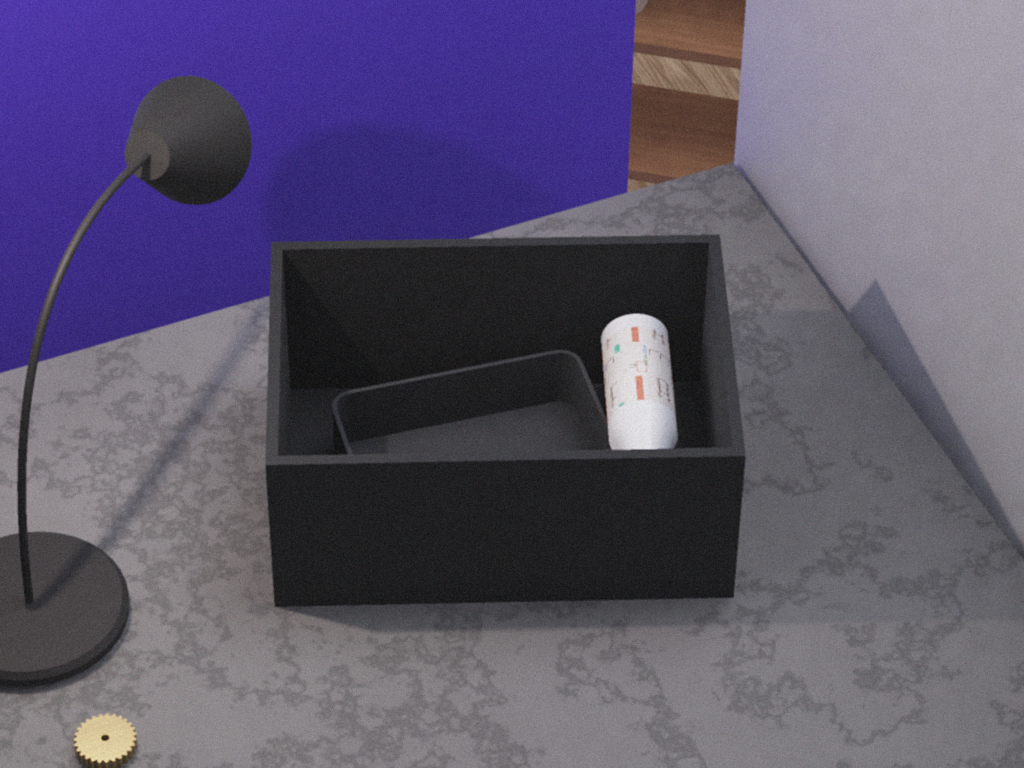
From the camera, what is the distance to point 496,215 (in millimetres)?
3375

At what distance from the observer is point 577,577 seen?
269.2 cm

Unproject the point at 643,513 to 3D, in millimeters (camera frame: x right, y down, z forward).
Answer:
(106, 104, 2639)

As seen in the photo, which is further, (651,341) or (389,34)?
(389,34)

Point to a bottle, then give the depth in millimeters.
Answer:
(638, 384), 2733 millimeters

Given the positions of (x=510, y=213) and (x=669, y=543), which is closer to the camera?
(x=669, y=543)

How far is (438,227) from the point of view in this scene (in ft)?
10.996

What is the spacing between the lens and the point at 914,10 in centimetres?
266.5

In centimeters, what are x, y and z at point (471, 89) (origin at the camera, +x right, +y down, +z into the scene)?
(-4.0, -29.1, 324.1)

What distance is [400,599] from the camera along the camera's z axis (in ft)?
8.870

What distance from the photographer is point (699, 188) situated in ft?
10.094

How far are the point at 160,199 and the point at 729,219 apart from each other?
0.556 meters

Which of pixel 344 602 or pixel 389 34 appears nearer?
pixel 344 602

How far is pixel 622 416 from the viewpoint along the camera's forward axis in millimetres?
2716

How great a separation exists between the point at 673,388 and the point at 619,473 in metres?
0.293

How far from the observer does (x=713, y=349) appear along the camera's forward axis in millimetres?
2752

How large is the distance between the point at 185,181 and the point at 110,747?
0.469 m

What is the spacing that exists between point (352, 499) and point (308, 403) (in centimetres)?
26.7
